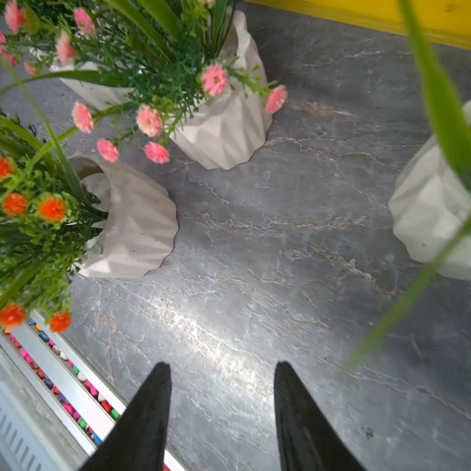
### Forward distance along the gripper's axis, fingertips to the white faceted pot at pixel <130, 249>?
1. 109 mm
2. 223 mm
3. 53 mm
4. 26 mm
1.

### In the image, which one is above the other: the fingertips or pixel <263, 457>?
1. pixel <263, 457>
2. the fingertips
2.

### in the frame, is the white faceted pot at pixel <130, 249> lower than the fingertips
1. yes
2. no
2.

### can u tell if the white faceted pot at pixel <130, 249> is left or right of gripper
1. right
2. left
2.

